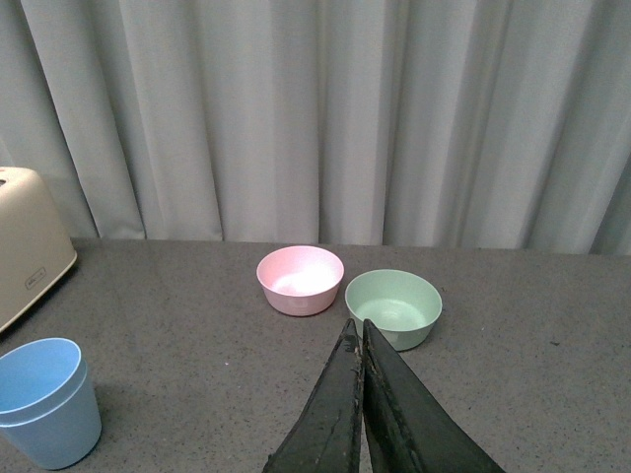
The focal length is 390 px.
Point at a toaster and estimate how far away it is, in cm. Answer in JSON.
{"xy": [37, 253], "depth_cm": 54.3}
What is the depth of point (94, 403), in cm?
36.1
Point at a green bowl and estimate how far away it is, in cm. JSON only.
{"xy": [397, 300], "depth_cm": 54.1}
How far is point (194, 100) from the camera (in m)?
0.572
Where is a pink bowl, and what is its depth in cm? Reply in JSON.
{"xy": [299, 276], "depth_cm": 59.7}
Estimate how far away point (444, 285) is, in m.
0.590
